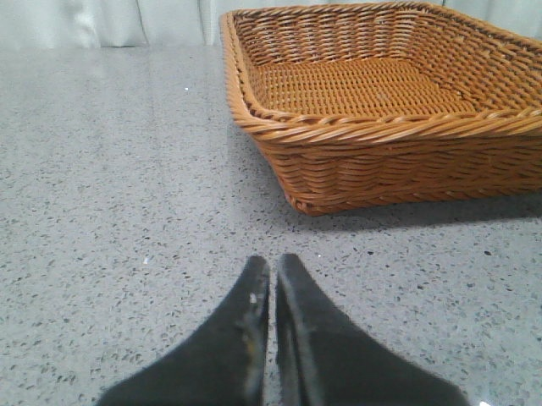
Input: What lateral correction lines the TCP up with the brown basket seen at (371, 103)?
Output: Around 9.2 cm right.
Input: how much further does the gripper need to advance to be level with the brown basket seen at (371, 103)
Output: 27.1 cm forward.
